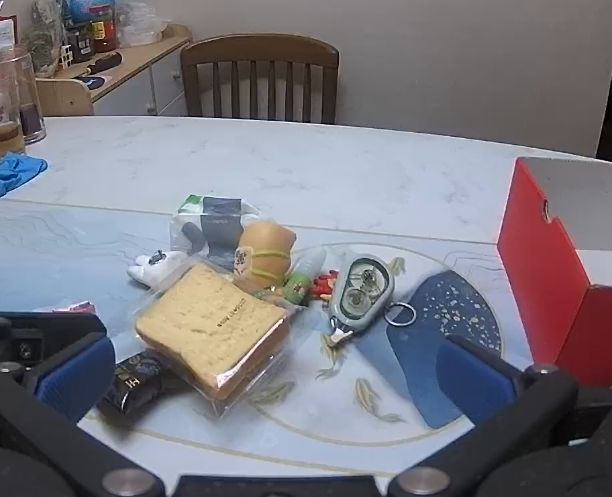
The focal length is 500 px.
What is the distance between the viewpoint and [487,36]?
1.238m

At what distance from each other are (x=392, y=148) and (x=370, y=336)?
0.386 meters

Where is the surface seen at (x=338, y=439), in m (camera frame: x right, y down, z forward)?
(0.023, 0.133, 0.330)

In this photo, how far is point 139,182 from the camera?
2.110ft

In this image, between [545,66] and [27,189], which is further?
[545,66]

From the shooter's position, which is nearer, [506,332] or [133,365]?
[133,365]

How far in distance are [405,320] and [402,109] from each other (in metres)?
1.098

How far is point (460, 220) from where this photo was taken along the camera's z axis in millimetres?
559

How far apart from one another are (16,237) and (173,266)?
0.243 m

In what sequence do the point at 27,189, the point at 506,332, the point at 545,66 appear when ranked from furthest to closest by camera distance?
the point at 545,66, the point at 27,189, the point at 506,332

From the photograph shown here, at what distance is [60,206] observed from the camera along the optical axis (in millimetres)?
595

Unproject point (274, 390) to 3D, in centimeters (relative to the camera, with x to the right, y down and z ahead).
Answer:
(-2.3, 10.7, 36.5)

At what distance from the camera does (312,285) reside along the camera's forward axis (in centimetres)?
44.7

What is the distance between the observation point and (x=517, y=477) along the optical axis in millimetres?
57

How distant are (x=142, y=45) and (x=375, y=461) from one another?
1.272 meters

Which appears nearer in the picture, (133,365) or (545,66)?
(133,365)

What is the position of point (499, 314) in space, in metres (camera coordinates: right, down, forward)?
(0.176, 0.062, 0.429)

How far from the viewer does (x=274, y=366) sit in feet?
1.266

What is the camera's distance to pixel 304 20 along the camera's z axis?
1.291m

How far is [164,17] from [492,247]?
122.2cm

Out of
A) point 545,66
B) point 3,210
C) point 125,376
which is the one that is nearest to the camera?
point 125,376

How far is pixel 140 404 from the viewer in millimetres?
337

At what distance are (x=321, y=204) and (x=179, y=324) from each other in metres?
0.282
